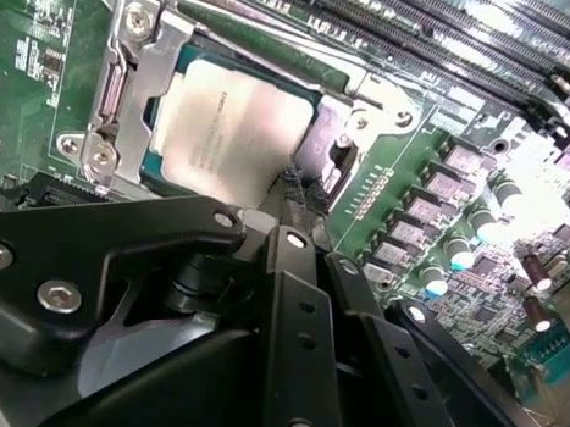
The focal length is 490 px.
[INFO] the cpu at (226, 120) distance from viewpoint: 14 centimetres
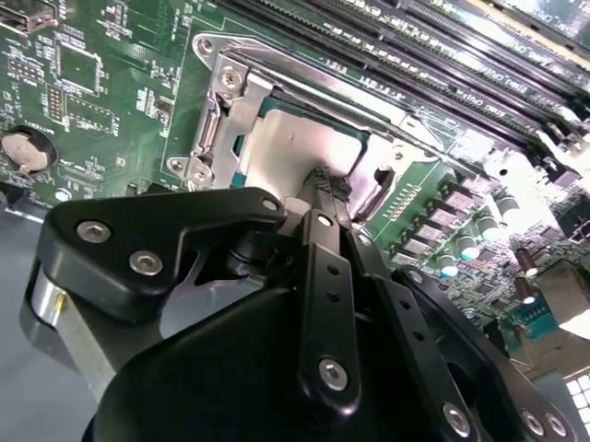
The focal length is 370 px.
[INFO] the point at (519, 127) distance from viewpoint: 13 centimetres
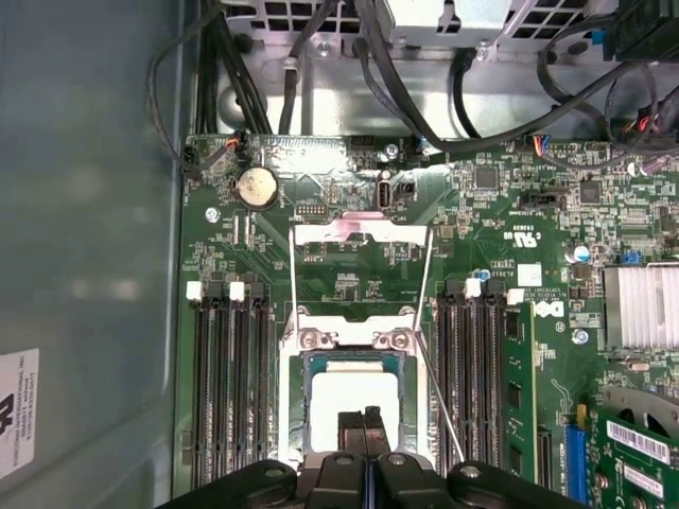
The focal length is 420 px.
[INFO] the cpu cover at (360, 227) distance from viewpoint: 18 centimetres
